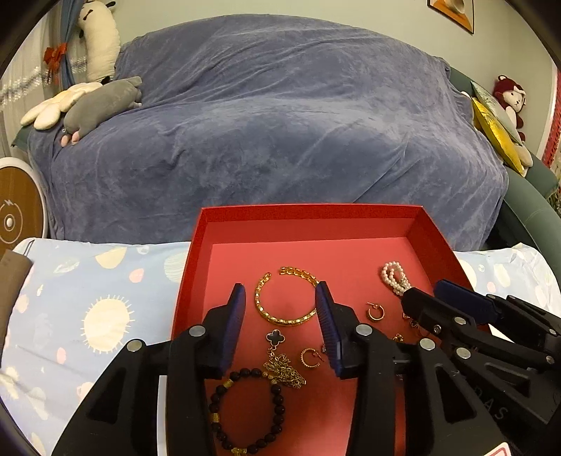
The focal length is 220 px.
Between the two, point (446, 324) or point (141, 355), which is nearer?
point (141, 355)

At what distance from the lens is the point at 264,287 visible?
0.193m

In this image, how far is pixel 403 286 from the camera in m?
0.185

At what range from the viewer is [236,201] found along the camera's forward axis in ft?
2.044

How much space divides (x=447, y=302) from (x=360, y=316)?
3.09 inches

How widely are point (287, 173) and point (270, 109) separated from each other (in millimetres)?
221

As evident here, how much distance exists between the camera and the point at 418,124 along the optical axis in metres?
0.667

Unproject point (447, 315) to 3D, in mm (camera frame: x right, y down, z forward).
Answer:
(90, 43, 87)

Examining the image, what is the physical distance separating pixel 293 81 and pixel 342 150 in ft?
1.504

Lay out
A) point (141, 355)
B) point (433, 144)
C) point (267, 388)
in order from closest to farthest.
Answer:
point (141, 355) < point (267, 388) < point (433, 144)

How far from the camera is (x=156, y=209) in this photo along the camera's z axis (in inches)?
25.12

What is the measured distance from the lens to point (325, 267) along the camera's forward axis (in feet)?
0.689

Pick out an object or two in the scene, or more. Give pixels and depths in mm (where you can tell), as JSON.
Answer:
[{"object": "red tray", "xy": [368, 214], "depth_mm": 214}, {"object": "tangled gold chain", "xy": [284, 372]}, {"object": "open gold link bangle", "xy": [286, 298]}, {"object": "black bead bracelet", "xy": [245, 410]}]

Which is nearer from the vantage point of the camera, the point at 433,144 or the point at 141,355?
the point at 141,355

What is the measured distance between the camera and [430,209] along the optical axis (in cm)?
62.9

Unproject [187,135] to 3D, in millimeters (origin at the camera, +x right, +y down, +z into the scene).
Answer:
(-269, -285, 530)

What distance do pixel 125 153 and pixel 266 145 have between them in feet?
1.482

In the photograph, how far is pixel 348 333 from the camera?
7.8cm
